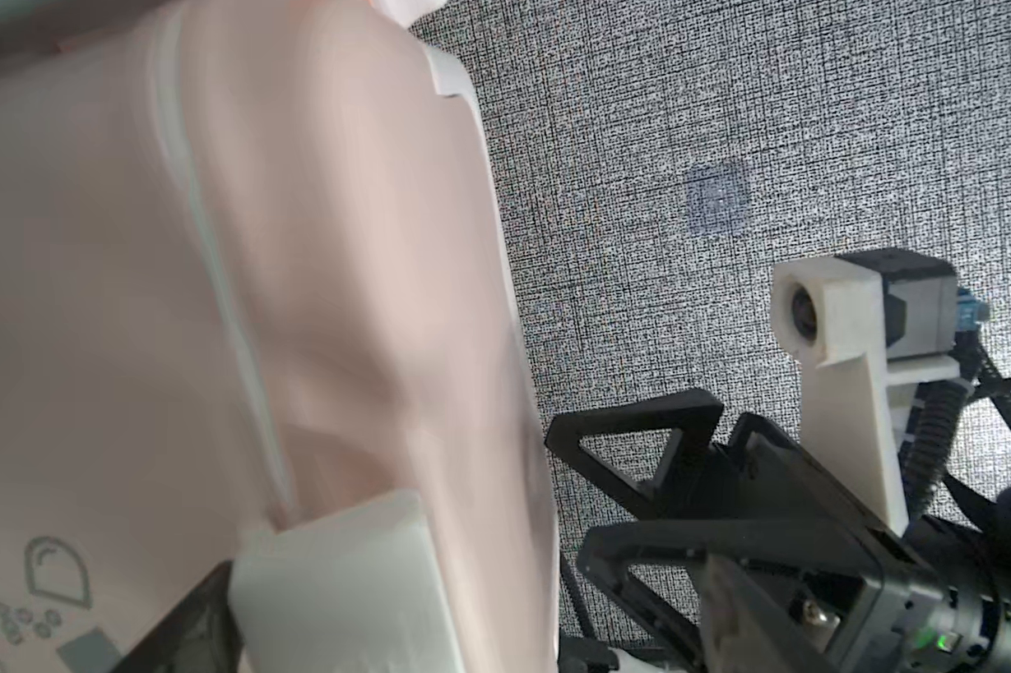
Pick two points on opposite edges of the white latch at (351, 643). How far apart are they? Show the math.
Actual size ≈ 3.2 cm
Opposite edges: (253, 669), (452, 618)
Apparent size = √((452 − 253)² + (669 − 618)²) = 205 px
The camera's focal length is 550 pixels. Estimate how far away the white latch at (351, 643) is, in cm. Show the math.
Distance = focal length × actual size ÷ apparent size = 550 × 3.2 ÷ 205 = 8.6 cm
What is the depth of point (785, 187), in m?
0.57
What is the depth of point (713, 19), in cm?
56.0
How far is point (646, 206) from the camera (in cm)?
60.3
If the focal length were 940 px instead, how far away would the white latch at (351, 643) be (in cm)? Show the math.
Distance = focal length × actual size ÷ apparent size = 940 × 3.2 ÷ 205 = 14.7 cm
